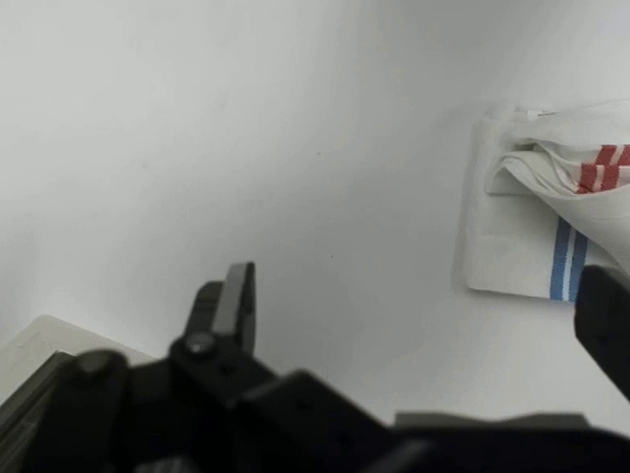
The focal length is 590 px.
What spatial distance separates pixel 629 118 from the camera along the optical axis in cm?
48.5

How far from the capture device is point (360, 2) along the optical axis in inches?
19.61

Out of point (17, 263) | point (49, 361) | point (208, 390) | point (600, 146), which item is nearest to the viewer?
point (208, 390)

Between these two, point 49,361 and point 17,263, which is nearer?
point 49,361

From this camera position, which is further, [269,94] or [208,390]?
[269,94]

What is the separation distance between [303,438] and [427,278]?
1.553 feet

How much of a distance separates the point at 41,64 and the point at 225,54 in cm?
16.5

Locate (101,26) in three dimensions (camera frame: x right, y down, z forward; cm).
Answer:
(-18.8, -18.5, 50.7)

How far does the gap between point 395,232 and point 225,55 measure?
0.219m

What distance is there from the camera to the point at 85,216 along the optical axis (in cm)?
54.2

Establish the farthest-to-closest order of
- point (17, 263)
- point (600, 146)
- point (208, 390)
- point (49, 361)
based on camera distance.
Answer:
1. point (17, 263)
2. point (49, 361)
3. point (600, 146)
4. point (208, 390)

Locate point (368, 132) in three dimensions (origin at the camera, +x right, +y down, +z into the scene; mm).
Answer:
(48, -93, 520)

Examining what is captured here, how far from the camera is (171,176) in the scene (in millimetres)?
533

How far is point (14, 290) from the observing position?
559mm

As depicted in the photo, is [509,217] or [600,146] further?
[509,217]

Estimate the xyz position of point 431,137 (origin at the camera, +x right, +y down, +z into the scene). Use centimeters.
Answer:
(10.3, -8.8, 52.0)

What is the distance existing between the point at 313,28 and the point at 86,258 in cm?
29.7

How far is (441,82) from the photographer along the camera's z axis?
51.0 centimetres

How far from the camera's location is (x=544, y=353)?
1.833 ft

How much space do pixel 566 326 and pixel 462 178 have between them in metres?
0.172

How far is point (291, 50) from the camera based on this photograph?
1.665ft

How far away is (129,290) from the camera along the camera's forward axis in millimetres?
556

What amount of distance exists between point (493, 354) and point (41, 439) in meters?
0.523
